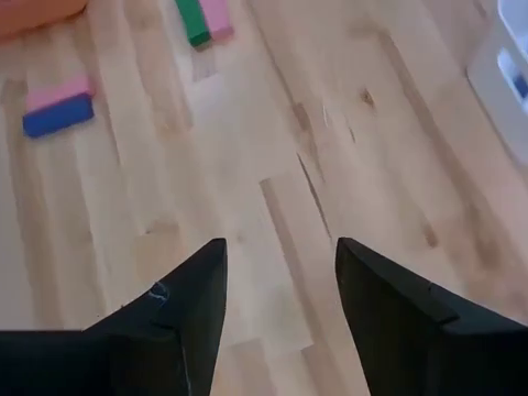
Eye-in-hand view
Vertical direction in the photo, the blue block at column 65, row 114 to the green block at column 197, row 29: up.
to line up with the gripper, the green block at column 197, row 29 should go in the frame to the right.
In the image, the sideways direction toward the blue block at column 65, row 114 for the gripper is left.
